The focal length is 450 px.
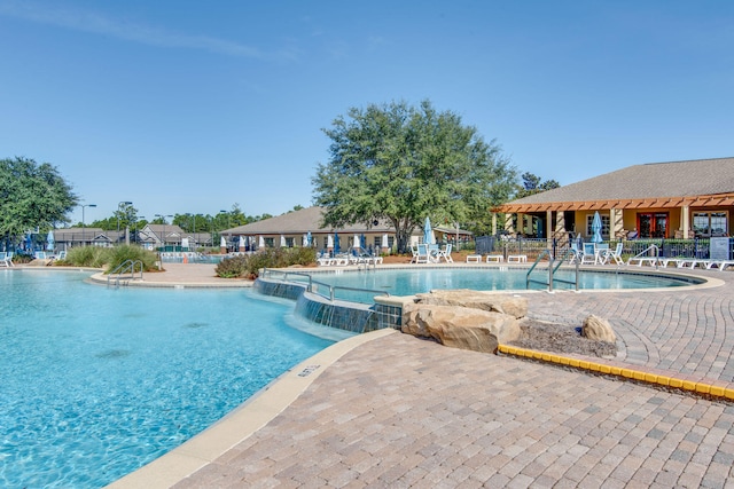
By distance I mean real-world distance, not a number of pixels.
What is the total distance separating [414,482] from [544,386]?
2125 mm

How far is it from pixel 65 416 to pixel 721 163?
1375 inches

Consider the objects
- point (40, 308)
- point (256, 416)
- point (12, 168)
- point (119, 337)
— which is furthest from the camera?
point (12, 168)

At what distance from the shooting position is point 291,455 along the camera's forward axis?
2732 millimetres

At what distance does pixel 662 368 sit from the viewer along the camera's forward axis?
436 cm

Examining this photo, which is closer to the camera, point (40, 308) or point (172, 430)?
point (172, 430)

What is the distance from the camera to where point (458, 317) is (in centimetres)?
541

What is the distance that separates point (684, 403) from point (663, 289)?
7.56 meters

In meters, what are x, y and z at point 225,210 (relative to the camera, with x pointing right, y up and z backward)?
(-16.52, 4.01, -52.09)

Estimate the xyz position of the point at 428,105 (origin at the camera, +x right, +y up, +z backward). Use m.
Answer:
(3.87, 8.76, -28.20)

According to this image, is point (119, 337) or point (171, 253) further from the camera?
point (171, 253)

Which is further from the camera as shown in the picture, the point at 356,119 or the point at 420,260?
the point at 356,119

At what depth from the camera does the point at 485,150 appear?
3095 cm

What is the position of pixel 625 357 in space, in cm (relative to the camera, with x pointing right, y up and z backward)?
(275, -121, -475)

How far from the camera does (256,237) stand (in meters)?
50.3

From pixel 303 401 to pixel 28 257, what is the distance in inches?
1369

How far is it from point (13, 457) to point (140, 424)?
988 millimetres

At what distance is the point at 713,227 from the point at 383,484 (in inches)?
1244

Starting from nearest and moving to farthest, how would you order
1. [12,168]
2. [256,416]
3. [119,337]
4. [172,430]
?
[256,416]
[172,430]
[119,337]
[12,168]

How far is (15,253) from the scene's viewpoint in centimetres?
3212

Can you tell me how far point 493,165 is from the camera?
31.6 metres

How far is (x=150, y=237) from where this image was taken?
246 feet

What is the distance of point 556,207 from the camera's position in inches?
1080
